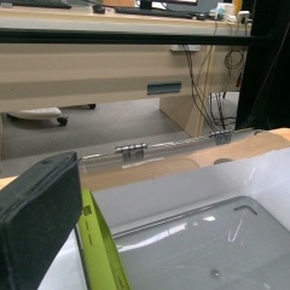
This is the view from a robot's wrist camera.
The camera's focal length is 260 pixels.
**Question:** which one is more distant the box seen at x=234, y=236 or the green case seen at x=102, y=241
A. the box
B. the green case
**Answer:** A

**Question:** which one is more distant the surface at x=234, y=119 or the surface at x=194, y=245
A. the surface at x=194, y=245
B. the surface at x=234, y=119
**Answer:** B

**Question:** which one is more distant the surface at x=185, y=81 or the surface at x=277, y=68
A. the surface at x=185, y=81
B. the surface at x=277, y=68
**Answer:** A

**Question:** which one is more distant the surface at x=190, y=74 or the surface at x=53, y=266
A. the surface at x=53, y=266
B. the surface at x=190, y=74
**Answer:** B

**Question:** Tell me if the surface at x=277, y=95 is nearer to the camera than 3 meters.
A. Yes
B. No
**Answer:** A

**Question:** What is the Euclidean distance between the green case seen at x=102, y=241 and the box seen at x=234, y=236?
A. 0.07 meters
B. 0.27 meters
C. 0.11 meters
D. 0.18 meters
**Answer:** D

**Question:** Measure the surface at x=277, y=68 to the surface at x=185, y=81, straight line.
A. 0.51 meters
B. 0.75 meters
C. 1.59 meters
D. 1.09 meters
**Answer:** A

